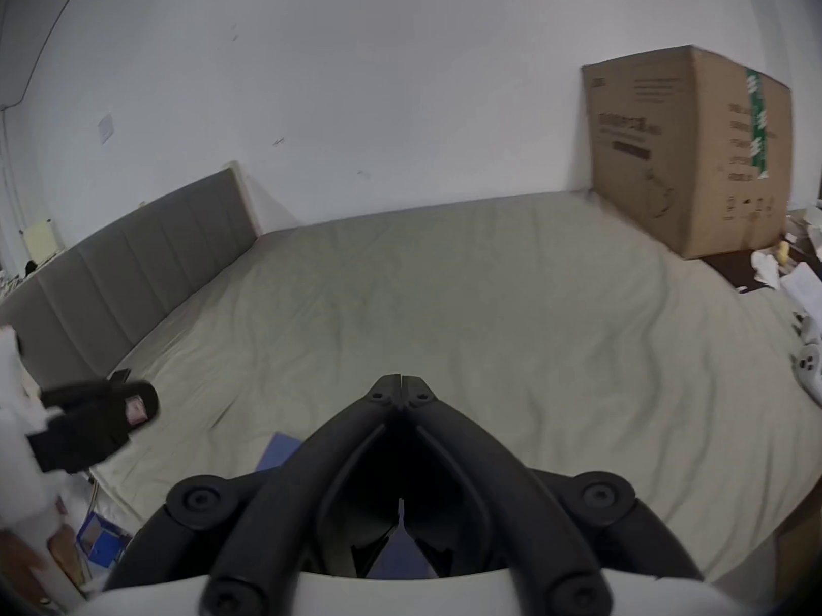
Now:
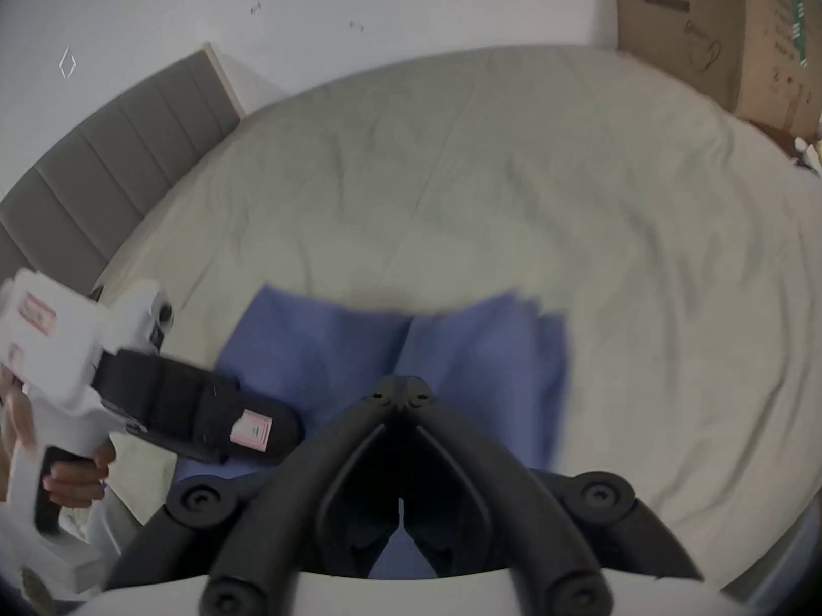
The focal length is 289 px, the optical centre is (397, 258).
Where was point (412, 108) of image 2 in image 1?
[397, 281]
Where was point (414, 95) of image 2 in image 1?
[402, 264]
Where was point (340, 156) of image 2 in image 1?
[339, 324]
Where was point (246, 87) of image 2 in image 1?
[265, 209]
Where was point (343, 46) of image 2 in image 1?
[351, 189]
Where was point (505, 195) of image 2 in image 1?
[444, 384]
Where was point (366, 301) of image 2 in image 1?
hidden
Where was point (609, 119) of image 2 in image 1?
[547, 302]
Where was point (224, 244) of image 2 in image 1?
[250, 381]
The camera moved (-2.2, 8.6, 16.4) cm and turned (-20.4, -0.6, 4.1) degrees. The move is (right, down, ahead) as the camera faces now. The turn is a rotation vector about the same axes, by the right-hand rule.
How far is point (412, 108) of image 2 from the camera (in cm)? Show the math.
Same point in image 1: (397, 281)
Lens distortion: too large to triangulate
Depth by eye ≈ 46.5 cm
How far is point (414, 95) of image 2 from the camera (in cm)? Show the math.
Same point in image 1: (402, 264)
Lens distortion: too large to triangulate
Depth by eye ≈ 51.6 cm
